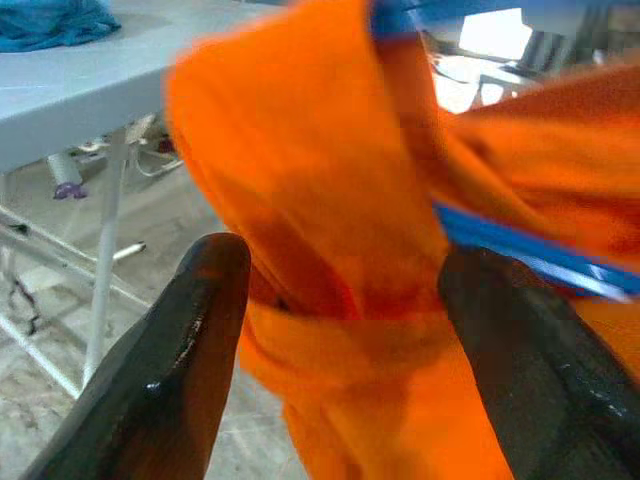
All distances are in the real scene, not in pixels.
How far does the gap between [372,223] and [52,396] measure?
1.037m

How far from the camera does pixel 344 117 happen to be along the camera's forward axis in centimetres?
8.5

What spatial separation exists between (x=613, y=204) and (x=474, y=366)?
5.4 centimetres

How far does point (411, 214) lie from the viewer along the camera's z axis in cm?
9.7

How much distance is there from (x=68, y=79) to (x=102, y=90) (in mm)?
48

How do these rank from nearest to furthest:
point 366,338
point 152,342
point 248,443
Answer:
point 152,342 → point 366,338 → point 248,443

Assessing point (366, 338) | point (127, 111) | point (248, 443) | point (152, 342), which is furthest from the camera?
point (248, 443)

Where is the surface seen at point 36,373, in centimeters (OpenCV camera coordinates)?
(-64.0, 30.2, 89.6)

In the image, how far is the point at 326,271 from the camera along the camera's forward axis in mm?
115

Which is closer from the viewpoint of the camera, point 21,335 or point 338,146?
point 338,146

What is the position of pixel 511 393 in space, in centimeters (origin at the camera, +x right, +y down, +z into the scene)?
(3.3, 2.8, 7.2)

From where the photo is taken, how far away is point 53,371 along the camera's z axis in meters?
0.803

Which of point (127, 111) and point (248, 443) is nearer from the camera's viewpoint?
point (127, 111)

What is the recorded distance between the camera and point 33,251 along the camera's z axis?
2.009 feet

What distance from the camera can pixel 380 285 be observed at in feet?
0.361

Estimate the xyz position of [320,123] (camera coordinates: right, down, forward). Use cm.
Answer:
(-0.1, -2.5, 8.8)

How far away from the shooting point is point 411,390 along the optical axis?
4.91 inches

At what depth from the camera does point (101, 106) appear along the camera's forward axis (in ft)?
1.297

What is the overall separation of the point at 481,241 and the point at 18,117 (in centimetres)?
40.3

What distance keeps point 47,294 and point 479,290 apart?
3.850 ft

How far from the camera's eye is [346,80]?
0.082 m

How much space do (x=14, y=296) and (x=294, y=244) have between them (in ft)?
3.335
